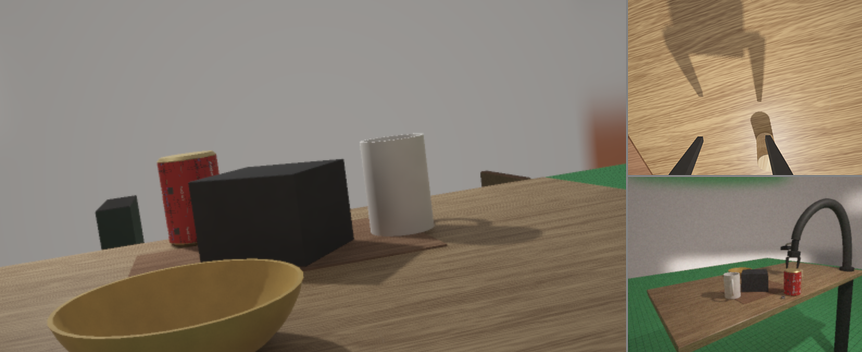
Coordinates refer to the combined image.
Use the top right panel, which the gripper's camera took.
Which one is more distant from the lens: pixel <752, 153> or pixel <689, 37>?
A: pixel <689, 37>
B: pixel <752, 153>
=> B: pixel <752, 153>
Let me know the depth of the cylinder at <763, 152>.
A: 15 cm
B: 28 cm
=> A: 15 cm
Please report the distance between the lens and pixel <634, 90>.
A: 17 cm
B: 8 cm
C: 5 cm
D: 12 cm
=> A: 17 cm
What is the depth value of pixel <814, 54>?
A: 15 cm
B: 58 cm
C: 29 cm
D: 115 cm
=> A: 15 cm
